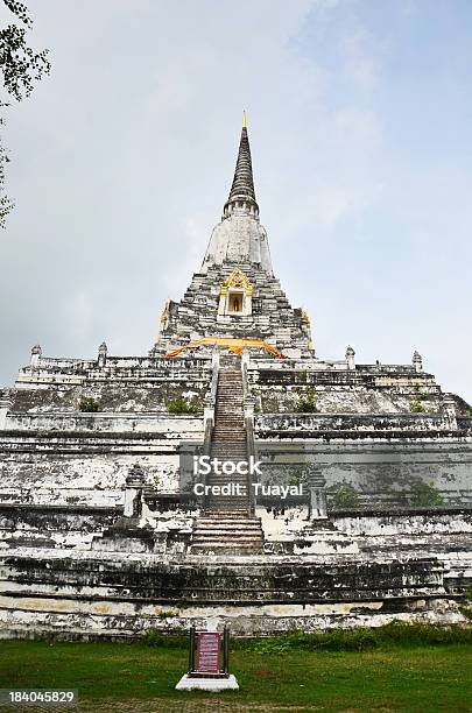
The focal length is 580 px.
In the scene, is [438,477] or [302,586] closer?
[302,586]

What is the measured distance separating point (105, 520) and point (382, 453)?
8.91 metres

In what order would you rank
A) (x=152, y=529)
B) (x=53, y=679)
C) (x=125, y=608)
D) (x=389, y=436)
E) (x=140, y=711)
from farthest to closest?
(x=389, y=436) > (x=152, y=529) > (x=125, y=608) > (x=53, y=679) > (x=140, y=711)

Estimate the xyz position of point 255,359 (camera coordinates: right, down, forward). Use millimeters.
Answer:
(924, 136, 27172)

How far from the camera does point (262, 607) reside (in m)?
10.1

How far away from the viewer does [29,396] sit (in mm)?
23219

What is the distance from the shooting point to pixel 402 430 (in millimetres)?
19234

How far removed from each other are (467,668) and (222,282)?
3309cm

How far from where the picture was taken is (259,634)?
954 cm

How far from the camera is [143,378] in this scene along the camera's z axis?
24.3m

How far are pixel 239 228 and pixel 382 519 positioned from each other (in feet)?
112

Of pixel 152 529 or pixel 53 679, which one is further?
pixel 152 529

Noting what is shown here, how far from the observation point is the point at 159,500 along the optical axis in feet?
46.1

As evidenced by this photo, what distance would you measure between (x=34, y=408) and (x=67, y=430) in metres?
3.98

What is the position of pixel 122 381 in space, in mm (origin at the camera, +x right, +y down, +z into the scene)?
(-4689, 1039, 24172)

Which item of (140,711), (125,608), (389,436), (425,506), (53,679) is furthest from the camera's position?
(389,436)

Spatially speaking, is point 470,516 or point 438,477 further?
point 438,477

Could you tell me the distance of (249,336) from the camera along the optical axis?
114 ft

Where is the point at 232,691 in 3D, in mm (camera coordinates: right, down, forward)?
(-38, 3670, 6383)

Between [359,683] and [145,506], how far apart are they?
801 centimetres

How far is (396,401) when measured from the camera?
24.2m

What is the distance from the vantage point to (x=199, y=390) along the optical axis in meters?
23.9

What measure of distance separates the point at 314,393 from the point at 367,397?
226cm
